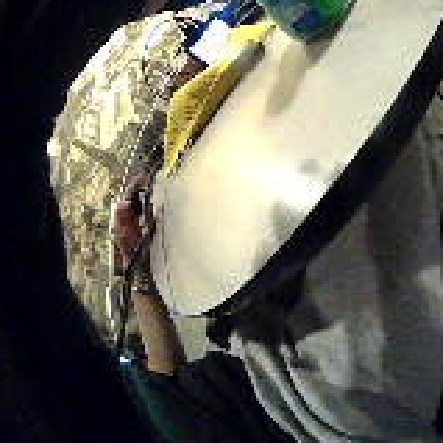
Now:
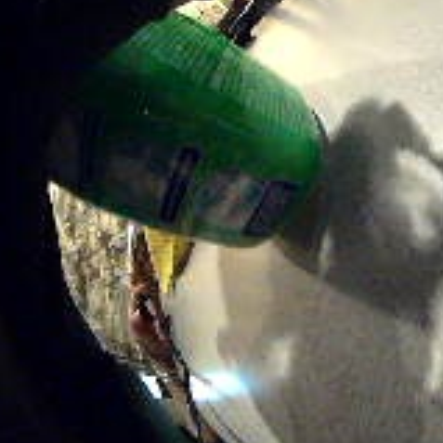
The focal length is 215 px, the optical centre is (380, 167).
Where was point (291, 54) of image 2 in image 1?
out of view
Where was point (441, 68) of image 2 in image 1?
out of view
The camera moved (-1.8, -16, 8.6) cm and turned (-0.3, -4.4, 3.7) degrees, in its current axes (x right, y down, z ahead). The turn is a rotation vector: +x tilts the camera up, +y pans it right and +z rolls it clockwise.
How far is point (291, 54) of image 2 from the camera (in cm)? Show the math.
In image 1: out of view, so can't triangulate
Depth by eye ≈ 17.5 cm
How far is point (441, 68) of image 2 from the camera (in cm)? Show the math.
In image 1: out of view, so can't triangulate
Depth by eye ≈ 8.5 cm
